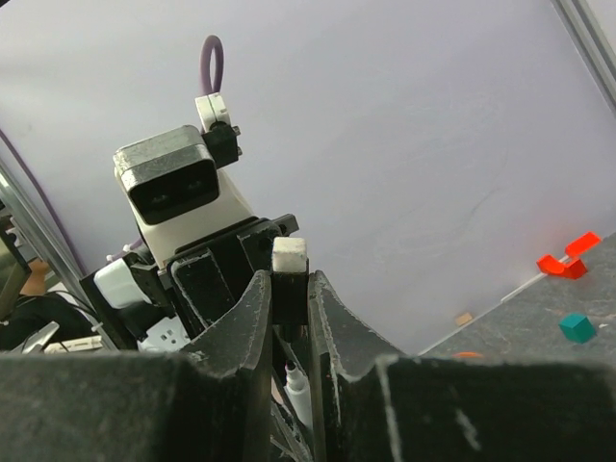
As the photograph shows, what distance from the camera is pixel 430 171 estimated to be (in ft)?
2.532

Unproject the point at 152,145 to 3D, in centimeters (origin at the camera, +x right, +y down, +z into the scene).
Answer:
(-7.2, -4.0, 19.1)

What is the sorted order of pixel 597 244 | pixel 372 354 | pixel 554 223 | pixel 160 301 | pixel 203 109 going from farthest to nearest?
pixel 554 223 > pixel 597 244 > pixel 160 301 > pixel 203 109 > pixel 372 354

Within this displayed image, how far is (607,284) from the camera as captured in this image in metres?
0.604

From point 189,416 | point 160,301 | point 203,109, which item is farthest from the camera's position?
point 160,301

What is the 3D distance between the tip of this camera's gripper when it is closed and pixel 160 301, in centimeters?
24.2

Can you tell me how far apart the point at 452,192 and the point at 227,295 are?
658 millimetres

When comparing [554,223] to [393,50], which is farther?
[554,223]

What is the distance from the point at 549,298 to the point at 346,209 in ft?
1.181

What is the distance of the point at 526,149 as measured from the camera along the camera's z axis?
30.34 inches

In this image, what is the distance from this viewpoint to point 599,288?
0.607 metres

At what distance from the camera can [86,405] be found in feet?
0.103

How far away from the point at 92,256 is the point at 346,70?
1.908 ft

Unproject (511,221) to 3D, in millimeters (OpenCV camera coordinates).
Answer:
(381, -17, 788)

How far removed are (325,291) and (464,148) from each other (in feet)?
2.378

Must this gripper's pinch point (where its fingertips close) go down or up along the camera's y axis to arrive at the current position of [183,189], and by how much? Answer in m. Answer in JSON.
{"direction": "up", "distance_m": 0.038}

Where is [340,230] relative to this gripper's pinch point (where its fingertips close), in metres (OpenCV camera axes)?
(0.066, -0.018, 0.631)

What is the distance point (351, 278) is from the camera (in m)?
0.794

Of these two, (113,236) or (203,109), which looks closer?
(203,109)

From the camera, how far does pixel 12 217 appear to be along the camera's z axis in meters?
0.731

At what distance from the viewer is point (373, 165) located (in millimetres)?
767

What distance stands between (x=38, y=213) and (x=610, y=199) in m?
1.063

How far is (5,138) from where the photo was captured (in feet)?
2.437

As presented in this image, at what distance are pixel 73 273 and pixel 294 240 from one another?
748 millimetres

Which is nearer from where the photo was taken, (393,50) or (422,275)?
(393,50)

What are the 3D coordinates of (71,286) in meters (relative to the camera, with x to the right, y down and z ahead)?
(-0.435, 0.102, 0.750)

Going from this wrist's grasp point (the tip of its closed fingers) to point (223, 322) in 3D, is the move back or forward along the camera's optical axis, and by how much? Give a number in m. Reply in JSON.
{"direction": "back", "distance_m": 0.053}
